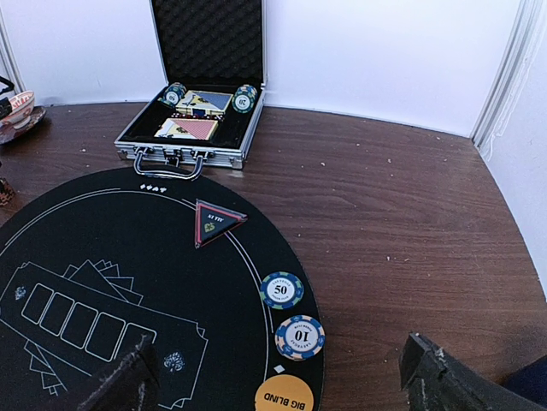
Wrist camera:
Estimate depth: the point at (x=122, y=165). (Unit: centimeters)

Approximately 40.3 cm

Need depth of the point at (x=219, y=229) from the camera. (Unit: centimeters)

Approximately 32.2 cm

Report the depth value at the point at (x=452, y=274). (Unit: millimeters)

Approximately 296 mm

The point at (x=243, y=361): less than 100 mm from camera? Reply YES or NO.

NO

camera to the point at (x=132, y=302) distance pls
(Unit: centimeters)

Approximately 25.7 cm

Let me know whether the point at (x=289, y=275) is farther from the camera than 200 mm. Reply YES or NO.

YES

